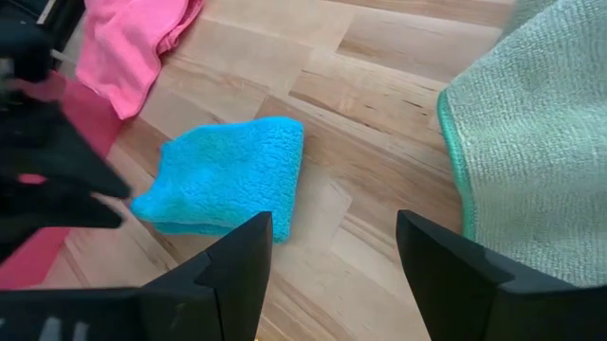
gripper translation to the hot pink towel at (134, 27)	Left by 21.9cm, then up by 8.9cm, then forward by 30.2cm
Image-frame vertical shift to point the jaws at the pale green towel at (524, 104)	Up
estimated depth of the pale green towel at (524, 104)	14.3cm
the pale green towel at (524, 104) lateral side vs the fingertips	Right
